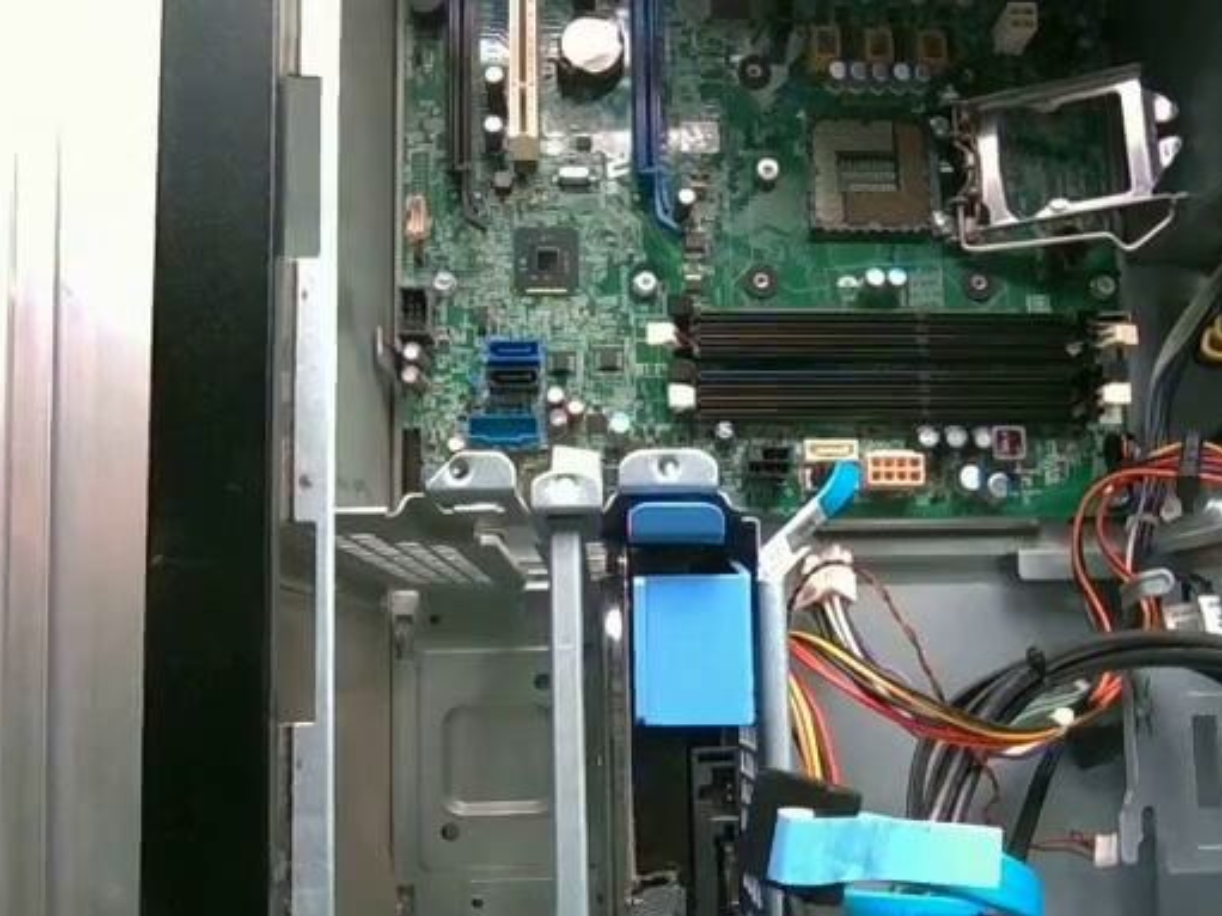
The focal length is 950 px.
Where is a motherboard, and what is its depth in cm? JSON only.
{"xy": [687, 226], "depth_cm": 32.0}
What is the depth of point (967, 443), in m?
0.317
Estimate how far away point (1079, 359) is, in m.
0.317
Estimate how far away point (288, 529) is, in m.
0.152
